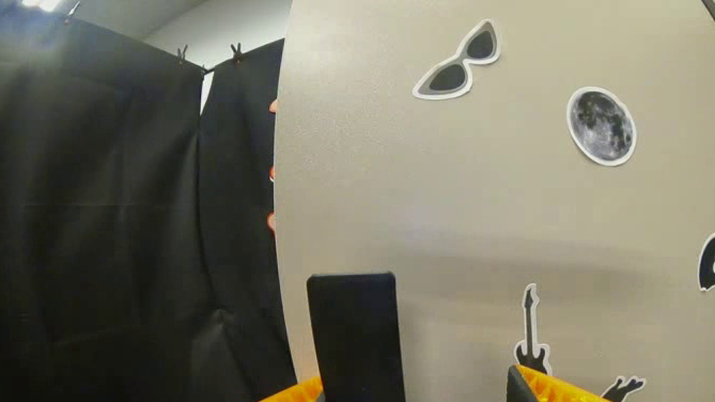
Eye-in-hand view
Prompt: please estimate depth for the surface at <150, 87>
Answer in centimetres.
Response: 95

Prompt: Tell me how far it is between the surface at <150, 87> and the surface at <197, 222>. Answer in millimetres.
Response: 544

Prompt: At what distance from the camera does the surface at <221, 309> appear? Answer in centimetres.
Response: 102

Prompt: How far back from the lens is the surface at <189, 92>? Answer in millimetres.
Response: 1112

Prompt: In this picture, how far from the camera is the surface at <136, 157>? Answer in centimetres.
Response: 90

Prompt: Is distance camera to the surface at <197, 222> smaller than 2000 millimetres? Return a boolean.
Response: True

